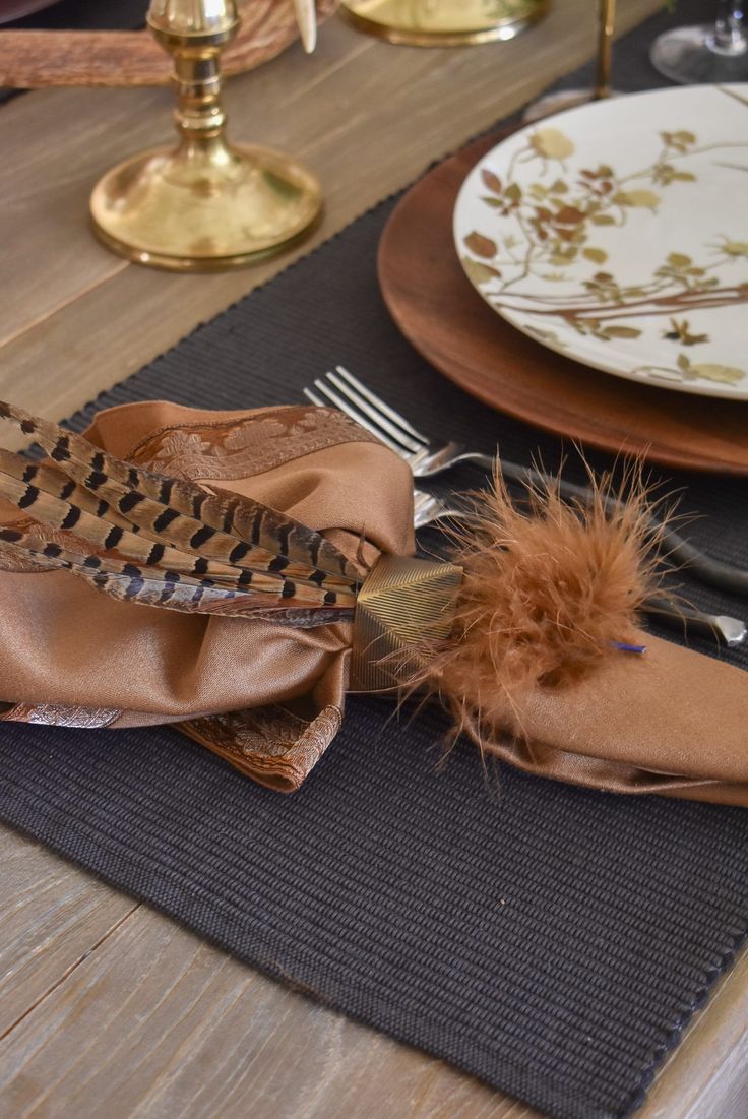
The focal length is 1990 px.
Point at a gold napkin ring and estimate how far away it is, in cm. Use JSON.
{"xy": [399, 618], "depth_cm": 55.5}
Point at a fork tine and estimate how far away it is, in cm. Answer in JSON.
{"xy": [374, 414], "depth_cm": 68.8}
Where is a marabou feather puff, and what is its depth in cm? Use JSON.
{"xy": [537, 600], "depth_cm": 54.6}
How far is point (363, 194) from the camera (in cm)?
85.3
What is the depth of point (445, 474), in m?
0.67
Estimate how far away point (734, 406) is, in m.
0.67
